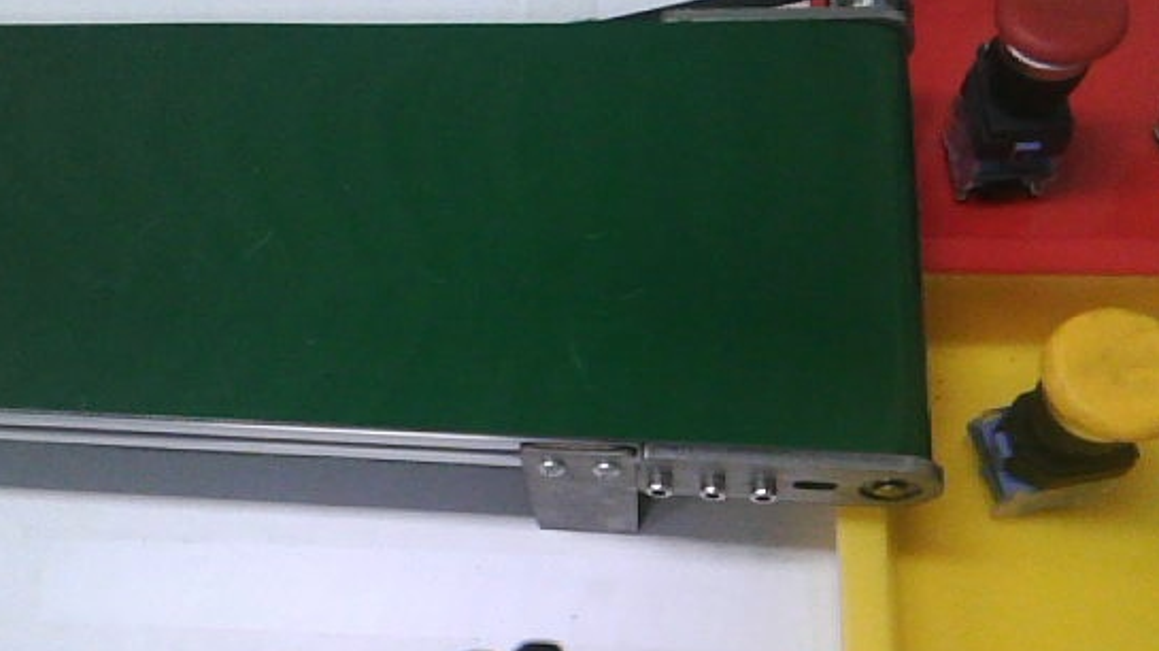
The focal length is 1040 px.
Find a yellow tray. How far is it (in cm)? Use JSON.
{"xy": [1019, 645], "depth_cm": 32.7}
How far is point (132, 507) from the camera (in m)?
0.381
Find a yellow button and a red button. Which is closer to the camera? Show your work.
Yellow button: pixel (1113, 364), depth ≈ 27.6 cm
Red button: pixel (1062, 11), depth ≈ 31.9 cm
Comparison: 27.6 < 31.9
Closer to the camera: yellow button
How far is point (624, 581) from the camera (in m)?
0.351
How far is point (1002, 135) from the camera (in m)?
0.353
